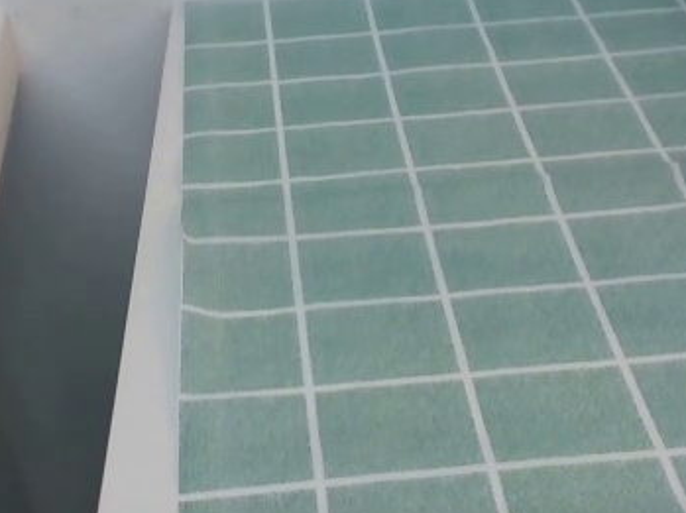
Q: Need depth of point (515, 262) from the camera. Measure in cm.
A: The range from the camera to point (515, 262) is 46.9 cm.
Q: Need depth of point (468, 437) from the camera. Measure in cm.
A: The range from the camera to point (468, 437) is 39.4 cm.
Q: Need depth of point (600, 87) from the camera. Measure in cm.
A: The range from the camera to point (600, 87) is 57.5 cm.
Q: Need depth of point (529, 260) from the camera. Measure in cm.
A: The range from the camera to point (529, 260) is 47.0 cm.
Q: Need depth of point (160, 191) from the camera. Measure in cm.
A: The range from the camera to point (160, 191) is 50.8 cm.
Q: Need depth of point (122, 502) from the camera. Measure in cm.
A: The range from the camera to point (122, 502) is 36.9 cm.
